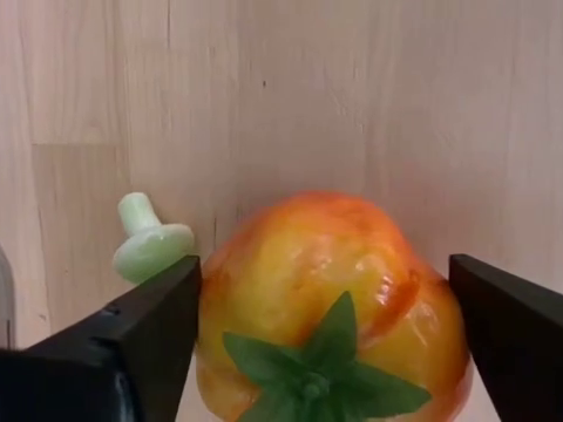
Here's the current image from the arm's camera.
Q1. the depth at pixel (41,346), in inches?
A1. 2.5 in

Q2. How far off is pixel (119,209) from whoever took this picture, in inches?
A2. 5.9 in

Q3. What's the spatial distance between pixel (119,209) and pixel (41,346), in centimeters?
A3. 9.3 cm

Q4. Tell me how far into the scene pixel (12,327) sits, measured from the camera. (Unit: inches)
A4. 7.1 in

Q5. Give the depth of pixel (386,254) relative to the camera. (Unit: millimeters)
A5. 92 mm

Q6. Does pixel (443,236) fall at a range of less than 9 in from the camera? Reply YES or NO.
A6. YES

